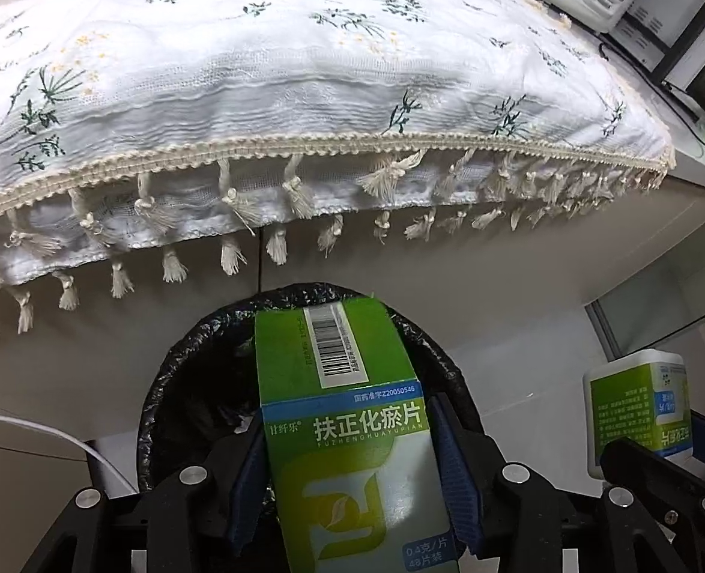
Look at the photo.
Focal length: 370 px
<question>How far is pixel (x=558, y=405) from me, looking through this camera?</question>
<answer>1026 millimeters or so.</answer>
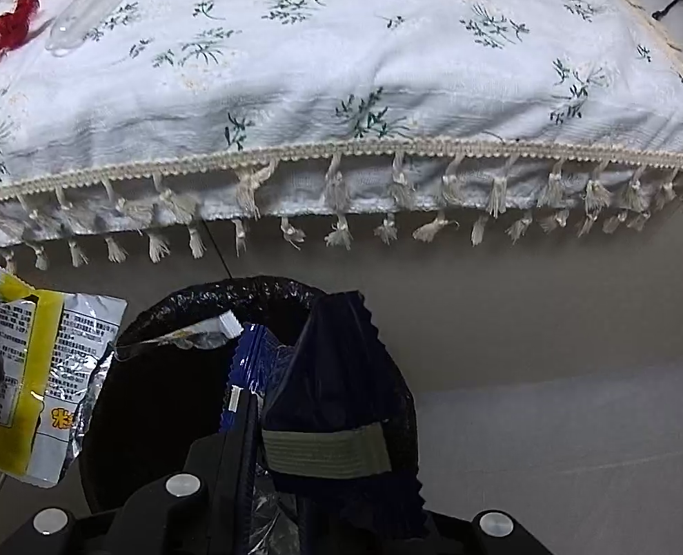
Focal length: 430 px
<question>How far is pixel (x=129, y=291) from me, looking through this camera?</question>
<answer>375 millimeters or so.</answer>
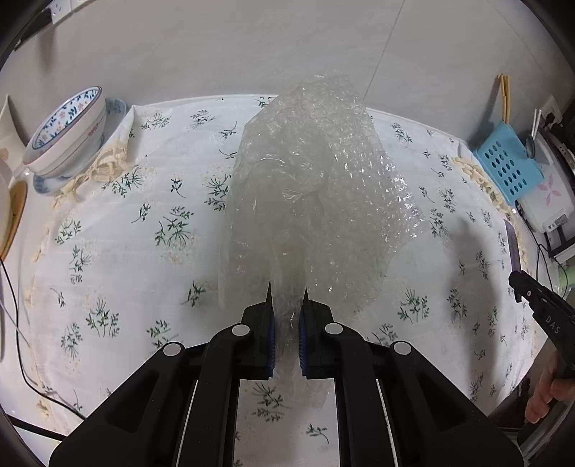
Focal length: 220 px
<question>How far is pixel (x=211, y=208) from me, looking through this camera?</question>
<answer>207 millimeters or so.</answer>
